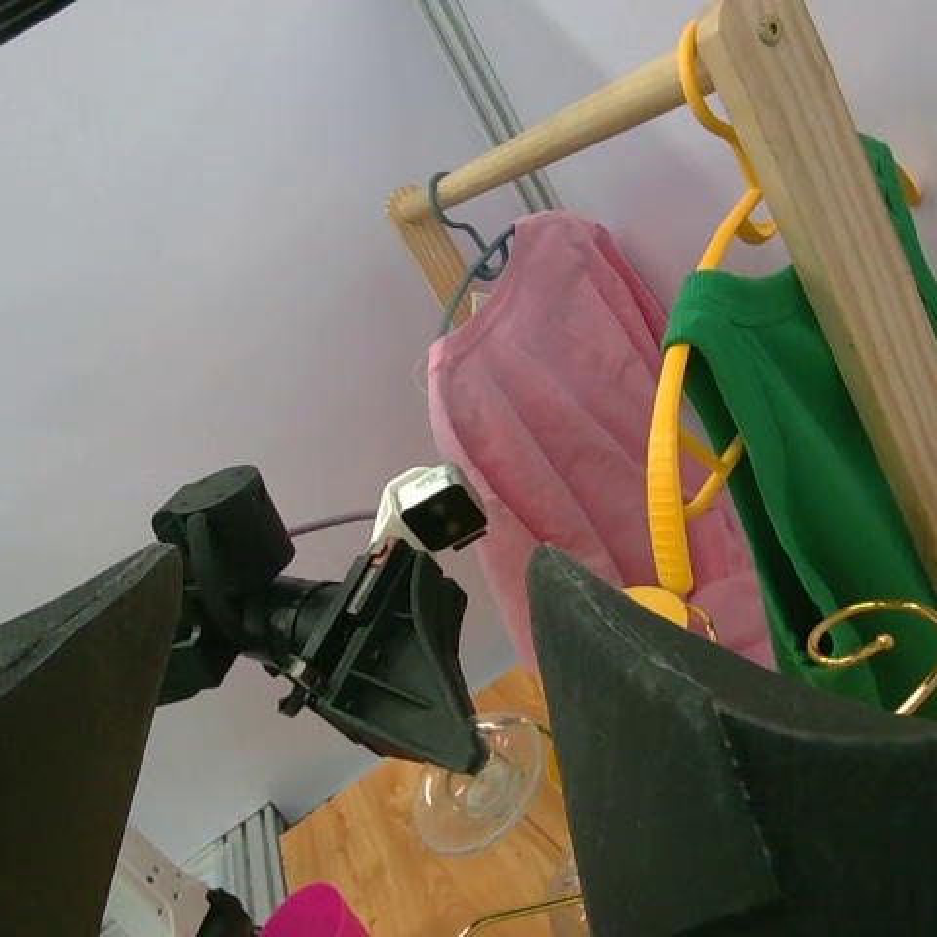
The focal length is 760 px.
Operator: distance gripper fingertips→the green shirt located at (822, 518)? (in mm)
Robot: about 330 millimeters
